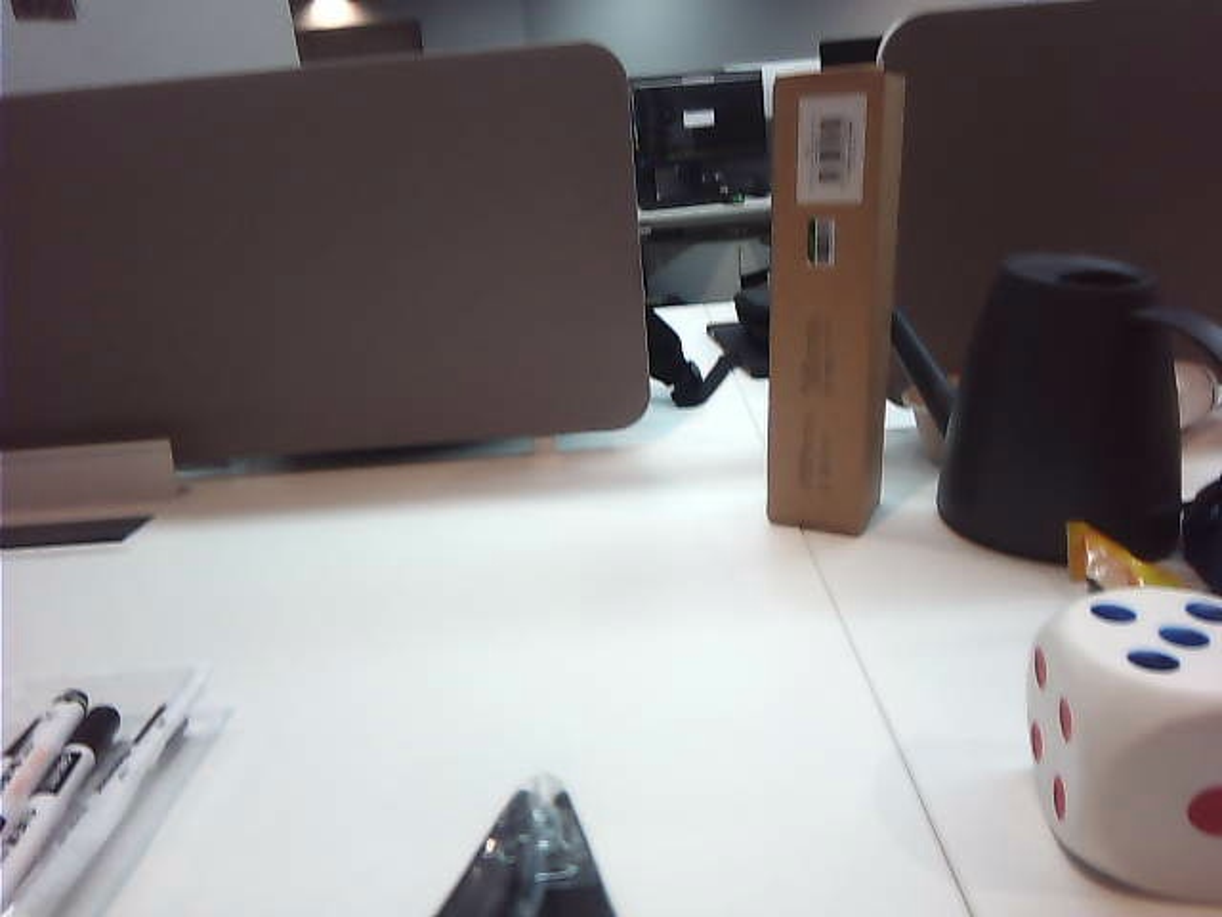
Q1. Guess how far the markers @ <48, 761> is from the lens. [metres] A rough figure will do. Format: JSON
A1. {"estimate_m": 0.39}

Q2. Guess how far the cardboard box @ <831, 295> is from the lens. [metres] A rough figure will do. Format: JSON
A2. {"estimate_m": 0.55}

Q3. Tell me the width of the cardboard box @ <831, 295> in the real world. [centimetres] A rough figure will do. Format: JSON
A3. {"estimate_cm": 8}

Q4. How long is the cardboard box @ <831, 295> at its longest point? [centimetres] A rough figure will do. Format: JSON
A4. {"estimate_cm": 29}

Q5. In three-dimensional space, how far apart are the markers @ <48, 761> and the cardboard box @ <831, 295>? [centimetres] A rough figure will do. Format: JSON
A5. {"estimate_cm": 48}

